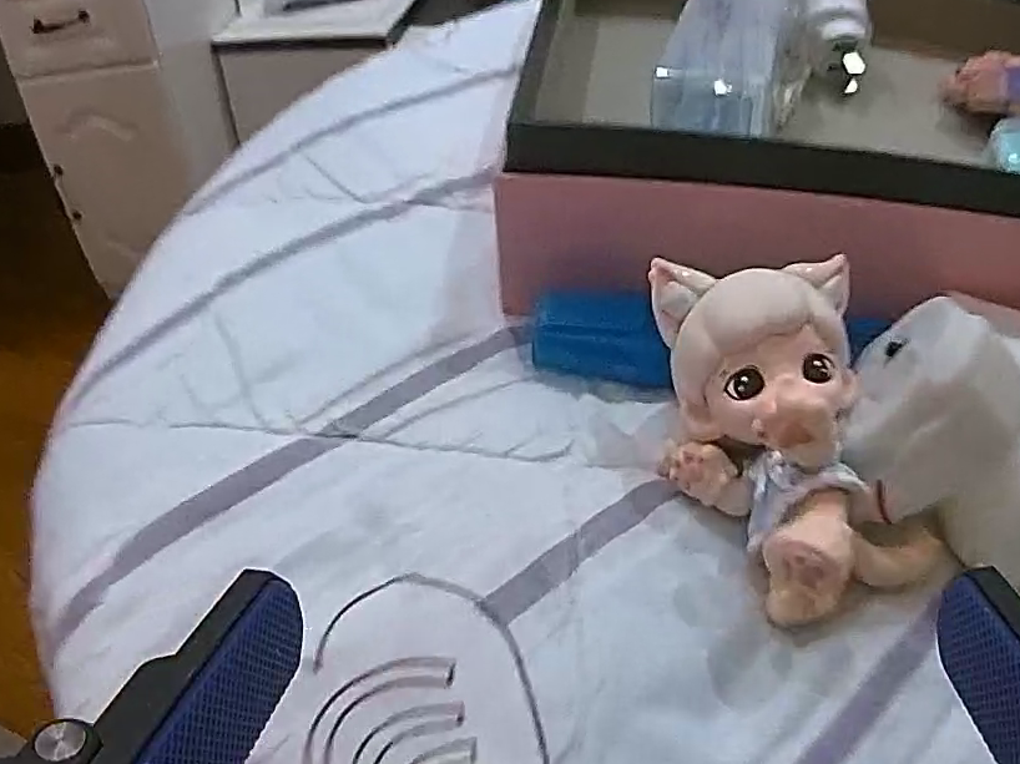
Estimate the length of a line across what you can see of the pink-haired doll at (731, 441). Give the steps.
True span: about 4.4 cm
Edges: (662, 465), (853, 400)
Span in pixels = sqrt((853 - 662)^2 + (465 - 400)^2) = 202 px
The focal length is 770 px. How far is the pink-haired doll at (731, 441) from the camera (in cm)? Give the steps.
Depth = focal length * true span / span in pixels = 770 * 4.4 / 202 = 16.8 cm
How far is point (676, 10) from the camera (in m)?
0.356
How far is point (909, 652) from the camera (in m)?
0.144
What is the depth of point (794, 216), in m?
0.185
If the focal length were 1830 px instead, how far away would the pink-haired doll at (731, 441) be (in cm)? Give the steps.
Depth = focal length * true span / span in pixels = 1830 * 4.4 / 202 = 39.9 cm
